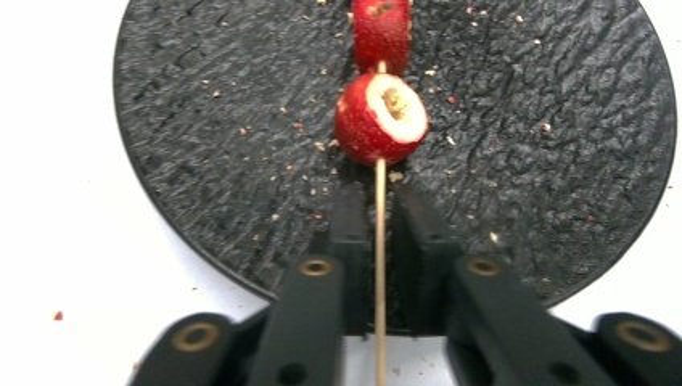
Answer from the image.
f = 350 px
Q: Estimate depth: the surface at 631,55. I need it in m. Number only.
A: 0.140
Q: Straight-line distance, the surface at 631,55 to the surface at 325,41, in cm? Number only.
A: 12.4
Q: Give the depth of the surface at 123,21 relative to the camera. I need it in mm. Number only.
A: 127
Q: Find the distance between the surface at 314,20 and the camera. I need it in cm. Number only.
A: 14.9
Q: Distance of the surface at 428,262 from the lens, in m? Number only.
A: 0.073
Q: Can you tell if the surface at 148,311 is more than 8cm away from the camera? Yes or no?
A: yes
